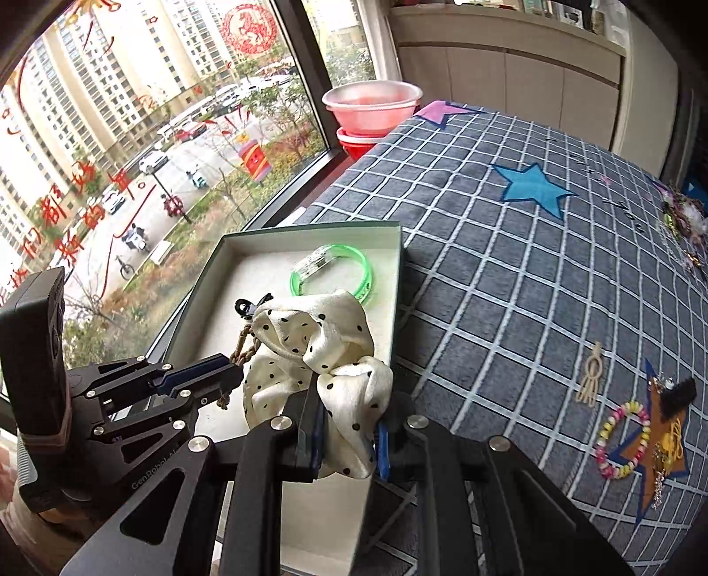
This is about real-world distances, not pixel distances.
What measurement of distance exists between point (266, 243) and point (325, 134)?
111.0cm

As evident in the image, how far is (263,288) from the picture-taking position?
277mm

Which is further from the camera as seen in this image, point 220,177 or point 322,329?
point 220,177

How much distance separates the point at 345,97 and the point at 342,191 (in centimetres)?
96.9

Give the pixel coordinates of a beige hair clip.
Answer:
[591, 381]

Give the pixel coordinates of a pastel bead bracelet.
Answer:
[620,439]

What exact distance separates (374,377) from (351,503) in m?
0.14

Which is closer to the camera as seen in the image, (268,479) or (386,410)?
(268,479)

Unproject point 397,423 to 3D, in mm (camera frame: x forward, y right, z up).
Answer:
(80, 16, -39)

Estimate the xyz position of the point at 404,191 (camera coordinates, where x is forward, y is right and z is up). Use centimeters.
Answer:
(31.5, 7.2, 13.8)

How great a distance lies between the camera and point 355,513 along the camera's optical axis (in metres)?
0.15

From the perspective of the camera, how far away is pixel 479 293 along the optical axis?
22.0 centimetres

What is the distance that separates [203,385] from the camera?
0.15 meters

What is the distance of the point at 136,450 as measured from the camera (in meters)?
0.09

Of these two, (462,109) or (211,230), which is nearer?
(462,109)

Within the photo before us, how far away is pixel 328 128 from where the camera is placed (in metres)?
1.09

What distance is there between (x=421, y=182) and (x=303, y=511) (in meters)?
0.37

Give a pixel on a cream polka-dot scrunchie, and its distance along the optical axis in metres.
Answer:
[310,350], 0.100 metres

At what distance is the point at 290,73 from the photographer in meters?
0.82

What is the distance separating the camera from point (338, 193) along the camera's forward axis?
1.116 feet
